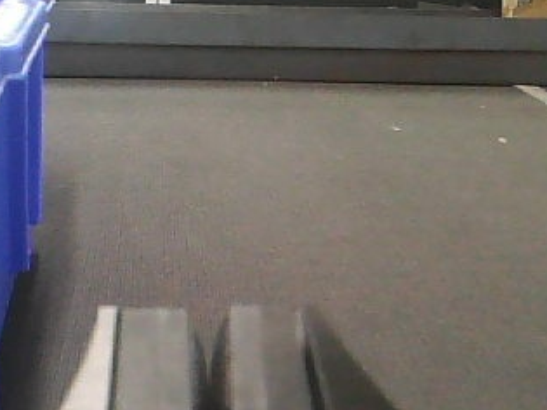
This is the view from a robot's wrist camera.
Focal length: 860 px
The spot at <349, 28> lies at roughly ninety-nine centimetres from the camera.
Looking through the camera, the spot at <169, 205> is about sixty-two centimetres away.
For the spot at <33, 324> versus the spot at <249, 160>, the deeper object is the spot at <249, 160>.
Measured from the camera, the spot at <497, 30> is one hundred two centimetres away.
